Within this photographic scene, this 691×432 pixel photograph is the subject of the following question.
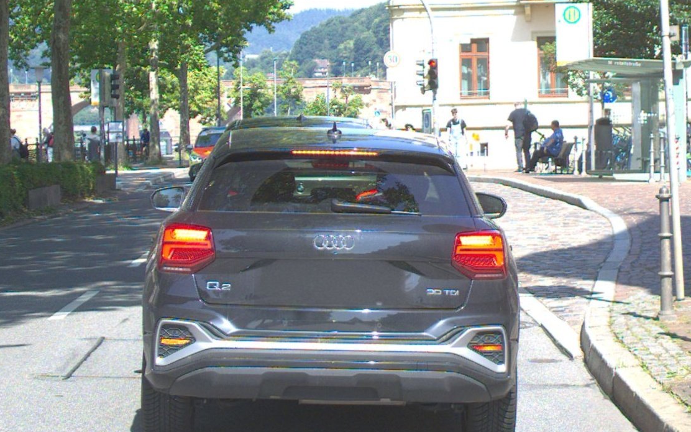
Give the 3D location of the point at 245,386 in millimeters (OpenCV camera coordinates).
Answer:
(-440, 748, 9442)

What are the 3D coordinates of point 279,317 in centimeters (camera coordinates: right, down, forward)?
(-29, 45, 948)

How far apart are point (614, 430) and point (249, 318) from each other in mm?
2454

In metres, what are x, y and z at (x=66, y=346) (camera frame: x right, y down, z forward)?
(-1.89, 0.88, 14.45)

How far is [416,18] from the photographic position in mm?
73868

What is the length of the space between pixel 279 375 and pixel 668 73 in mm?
34922

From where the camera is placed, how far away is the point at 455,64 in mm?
73457

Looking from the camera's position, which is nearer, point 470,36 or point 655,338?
point 655,338

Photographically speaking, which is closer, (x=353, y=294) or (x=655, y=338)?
(x=353, y=294)

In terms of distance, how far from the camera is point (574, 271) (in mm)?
20669

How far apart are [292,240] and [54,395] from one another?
9.20 feet

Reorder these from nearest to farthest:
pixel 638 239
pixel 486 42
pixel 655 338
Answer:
pixel 655 338 < pixel 638 239 < pixel 486 42

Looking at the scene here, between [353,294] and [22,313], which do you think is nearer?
[353,294]

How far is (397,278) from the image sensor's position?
9662mm

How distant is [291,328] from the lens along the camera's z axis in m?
9.51

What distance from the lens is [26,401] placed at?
1177 centimetres

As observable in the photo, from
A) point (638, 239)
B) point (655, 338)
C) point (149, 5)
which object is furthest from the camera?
point (149, 5)

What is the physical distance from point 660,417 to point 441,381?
183 cm

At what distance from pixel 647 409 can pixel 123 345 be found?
4450 millimetres

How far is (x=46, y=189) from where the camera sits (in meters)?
42.0

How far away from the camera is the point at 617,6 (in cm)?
4829

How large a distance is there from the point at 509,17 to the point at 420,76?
365 cm

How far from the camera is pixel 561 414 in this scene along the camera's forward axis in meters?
11.6
